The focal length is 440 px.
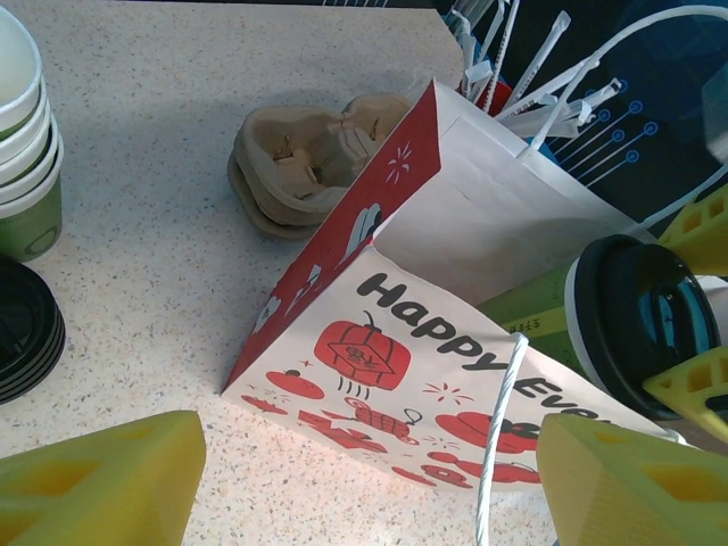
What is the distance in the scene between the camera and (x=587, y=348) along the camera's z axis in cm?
19.0

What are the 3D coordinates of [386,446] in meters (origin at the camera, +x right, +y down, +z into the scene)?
(0.016, 0.126, 0.319)

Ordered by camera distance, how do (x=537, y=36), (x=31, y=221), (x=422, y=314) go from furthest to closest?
(x=537, y=36) > (x=31, y=221) > (x=422, y=314)

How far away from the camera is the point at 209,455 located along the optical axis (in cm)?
33.7

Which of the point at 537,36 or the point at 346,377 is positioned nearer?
the point at 346,377

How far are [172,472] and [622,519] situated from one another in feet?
0.243

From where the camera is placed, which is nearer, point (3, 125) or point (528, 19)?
point (3, 125)

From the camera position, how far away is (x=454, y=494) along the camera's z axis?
0.408 metres

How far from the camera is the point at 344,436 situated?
33.5 centimetres

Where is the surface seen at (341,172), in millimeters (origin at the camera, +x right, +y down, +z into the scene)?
(-20, -91, 403)

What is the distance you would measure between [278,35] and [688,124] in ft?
1.781

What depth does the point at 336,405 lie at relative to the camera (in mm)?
280

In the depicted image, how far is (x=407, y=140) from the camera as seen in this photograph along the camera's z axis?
20.8 cm

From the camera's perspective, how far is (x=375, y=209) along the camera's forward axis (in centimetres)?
19.7

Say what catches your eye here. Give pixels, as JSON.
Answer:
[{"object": "cord handle", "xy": [494, 435]}]

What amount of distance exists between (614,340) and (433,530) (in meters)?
0.284

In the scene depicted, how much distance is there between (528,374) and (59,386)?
318 millimetres

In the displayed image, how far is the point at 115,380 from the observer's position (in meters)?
0.330
